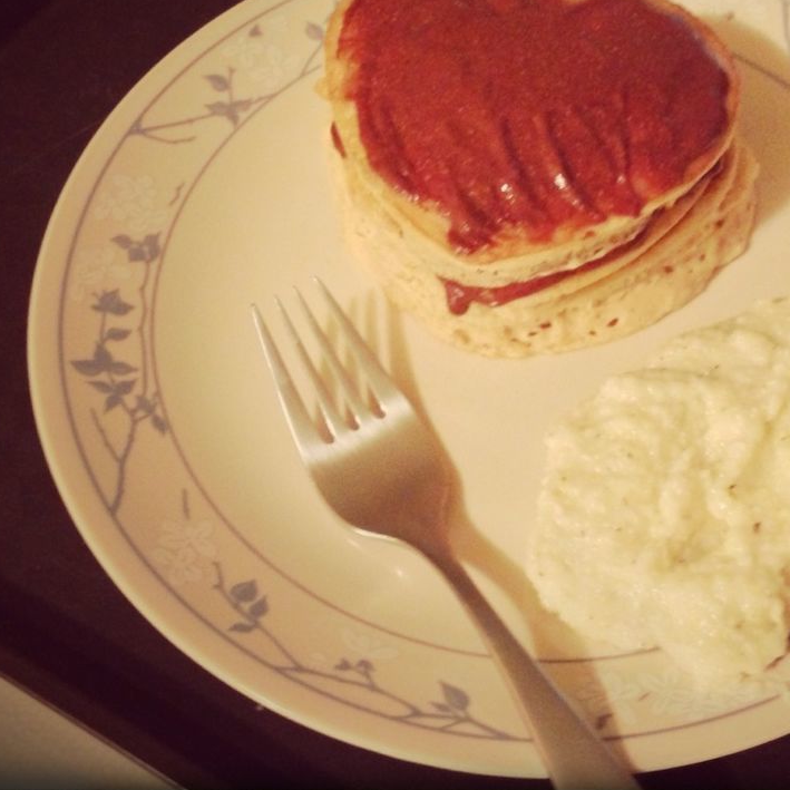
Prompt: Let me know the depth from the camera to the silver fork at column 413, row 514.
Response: I'd say 13.5 inches.

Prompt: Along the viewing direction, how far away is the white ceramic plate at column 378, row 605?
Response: Approximately 13.3 inches.

